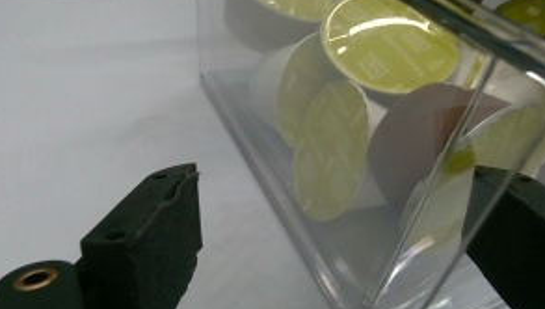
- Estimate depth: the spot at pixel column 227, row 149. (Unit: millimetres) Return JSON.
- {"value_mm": 205}
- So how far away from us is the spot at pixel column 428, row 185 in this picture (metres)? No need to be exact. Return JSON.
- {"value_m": 0.08}
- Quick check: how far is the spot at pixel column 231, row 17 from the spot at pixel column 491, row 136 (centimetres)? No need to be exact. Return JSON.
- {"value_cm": 14}
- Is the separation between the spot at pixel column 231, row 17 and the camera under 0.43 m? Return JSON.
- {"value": true}
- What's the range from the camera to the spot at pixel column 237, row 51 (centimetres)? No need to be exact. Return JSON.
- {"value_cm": 18}
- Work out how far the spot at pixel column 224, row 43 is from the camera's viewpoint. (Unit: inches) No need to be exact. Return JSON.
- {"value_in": 8}
